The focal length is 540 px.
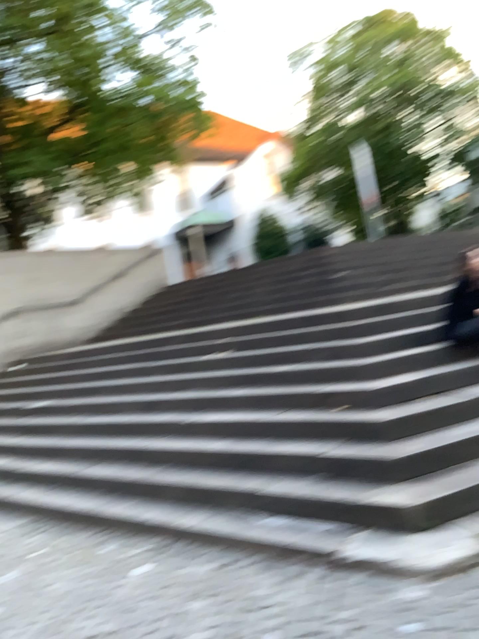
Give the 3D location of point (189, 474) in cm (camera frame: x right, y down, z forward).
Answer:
(-38, 126, 419)

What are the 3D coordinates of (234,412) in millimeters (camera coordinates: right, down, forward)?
(-33, 852, 4609)

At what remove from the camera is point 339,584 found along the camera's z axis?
2617 millimetres

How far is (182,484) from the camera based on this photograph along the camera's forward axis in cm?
414

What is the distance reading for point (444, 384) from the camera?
13.3 feet

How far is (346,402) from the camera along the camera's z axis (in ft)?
13.5

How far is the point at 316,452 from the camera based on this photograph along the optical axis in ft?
12.0

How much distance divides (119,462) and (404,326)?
9.32 ft

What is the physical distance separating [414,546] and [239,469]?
151cm

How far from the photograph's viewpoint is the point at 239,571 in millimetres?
2922

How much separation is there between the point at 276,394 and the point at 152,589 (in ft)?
6.61

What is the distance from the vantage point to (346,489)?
128 inches

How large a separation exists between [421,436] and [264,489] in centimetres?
109

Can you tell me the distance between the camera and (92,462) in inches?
192

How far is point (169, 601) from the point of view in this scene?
2.78 meters

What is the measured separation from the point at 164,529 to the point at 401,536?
1.61 m

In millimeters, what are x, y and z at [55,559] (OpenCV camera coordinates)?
(-1227, 1649, 3594)
